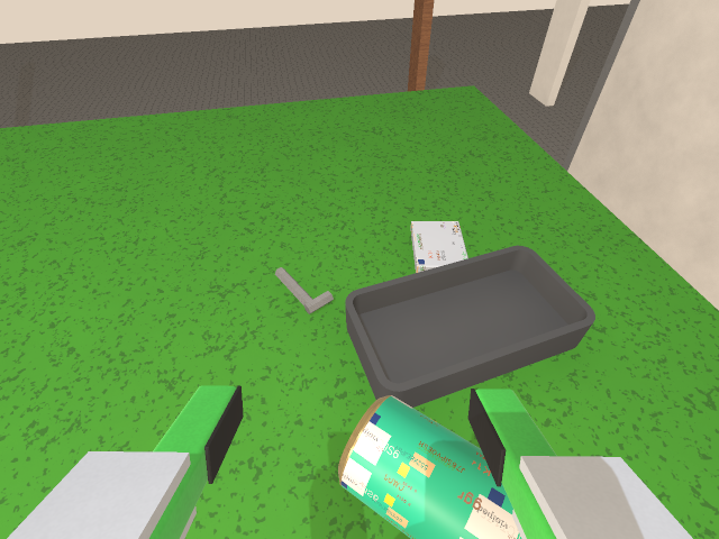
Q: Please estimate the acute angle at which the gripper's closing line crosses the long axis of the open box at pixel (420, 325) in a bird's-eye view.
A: 20°
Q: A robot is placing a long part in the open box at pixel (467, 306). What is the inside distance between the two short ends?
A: 15 centimeters
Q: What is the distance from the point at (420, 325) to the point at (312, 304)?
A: 8 centimeters
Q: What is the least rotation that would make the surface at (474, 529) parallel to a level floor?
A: 31°
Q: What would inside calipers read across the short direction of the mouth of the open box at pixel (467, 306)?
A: 7 centimeters
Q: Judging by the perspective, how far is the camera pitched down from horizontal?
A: 46°
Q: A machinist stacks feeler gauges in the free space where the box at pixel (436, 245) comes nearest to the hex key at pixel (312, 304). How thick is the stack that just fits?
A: 8 centimeters
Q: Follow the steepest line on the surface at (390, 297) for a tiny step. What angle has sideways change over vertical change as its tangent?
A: 0°
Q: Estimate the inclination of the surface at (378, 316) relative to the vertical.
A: 89°
